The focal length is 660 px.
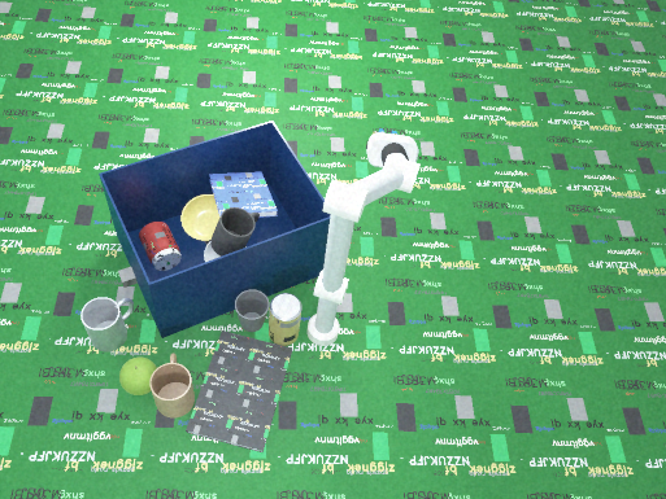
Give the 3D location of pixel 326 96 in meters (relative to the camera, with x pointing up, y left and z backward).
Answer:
(0.434, 0.019, -1.884)

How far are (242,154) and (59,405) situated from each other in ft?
2.211

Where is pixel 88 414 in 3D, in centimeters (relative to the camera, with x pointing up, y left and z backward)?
(-32.9, 48.7, -129.2)

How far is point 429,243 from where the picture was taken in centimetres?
162.5

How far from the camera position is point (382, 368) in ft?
4.651

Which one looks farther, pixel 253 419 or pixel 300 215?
pixel 300 215

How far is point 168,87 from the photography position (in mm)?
1841

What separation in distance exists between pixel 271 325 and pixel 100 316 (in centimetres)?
36.8

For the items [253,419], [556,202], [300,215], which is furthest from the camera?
[556,202]

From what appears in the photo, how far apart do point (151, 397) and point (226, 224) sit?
0.385 meters

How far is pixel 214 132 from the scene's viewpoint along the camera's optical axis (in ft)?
5.777

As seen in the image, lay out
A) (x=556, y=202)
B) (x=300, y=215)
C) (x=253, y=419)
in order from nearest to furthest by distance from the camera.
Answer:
(x=253, y=419), (x=300, y=215), (x=556, y=202)

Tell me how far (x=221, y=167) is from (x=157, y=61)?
0.560 m

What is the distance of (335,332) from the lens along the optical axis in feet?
4.647

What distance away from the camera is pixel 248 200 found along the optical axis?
4.621 feet

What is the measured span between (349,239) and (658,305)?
2.965ft

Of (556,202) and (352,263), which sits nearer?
(352,263)

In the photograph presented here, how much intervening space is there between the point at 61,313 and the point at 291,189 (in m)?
0.579

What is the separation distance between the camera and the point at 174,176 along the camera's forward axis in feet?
4.849

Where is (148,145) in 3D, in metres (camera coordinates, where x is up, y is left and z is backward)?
(0.270, 0.480, -1.711)

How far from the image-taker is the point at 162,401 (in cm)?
123.6

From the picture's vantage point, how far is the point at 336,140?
5.874 ft
